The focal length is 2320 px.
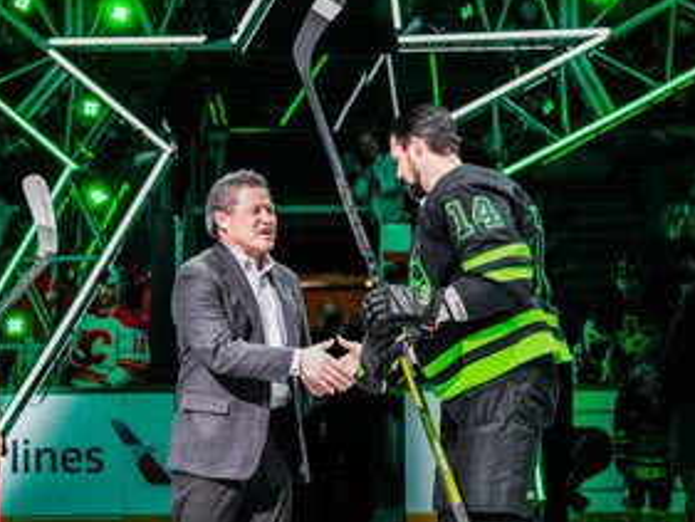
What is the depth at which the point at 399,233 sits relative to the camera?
1669 cm

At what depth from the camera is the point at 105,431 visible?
1745 cm

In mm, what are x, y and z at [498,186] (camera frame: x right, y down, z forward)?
(560, -276, 8649)

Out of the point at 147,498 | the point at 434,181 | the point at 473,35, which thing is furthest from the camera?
the point at 147,498

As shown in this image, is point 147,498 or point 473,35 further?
point 147,498

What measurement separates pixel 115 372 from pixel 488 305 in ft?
31.8

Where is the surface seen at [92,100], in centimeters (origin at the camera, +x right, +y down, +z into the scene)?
(-187, -118, 1696)

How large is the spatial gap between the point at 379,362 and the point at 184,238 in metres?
8.74

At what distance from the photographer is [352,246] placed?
19.9 m

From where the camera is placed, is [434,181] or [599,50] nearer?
[434,181]

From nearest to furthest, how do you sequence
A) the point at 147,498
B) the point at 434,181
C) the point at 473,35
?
the point at 434,181
the point at 473,35
the point at 147,498

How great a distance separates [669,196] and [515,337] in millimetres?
11357

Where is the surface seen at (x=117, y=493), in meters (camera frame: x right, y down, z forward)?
(-1.73, 1.75, 17.42)

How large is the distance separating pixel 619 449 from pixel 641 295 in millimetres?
1277

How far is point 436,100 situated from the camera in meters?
16.5

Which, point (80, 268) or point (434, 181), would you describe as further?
point (80, 268)

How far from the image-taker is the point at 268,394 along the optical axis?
8.68m

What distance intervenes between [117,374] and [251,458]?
30.3 ft

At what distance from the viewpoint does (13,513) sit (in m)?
17.4

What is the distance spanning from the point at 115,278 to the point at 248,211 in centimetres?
944

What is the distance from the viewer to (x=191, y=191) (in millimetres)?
17114

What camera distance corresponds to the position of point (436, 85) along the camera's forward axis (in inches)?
647

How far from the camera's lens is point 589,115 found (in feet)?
56.8
